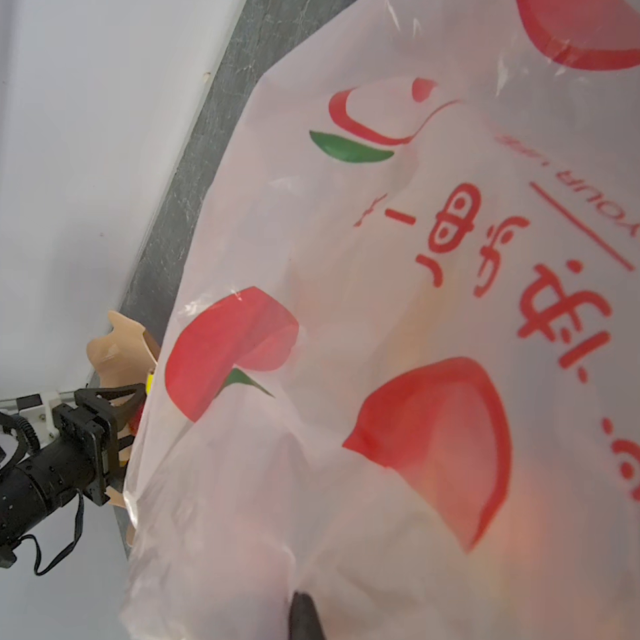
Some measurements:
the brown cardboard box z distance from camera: 543 millimetres.
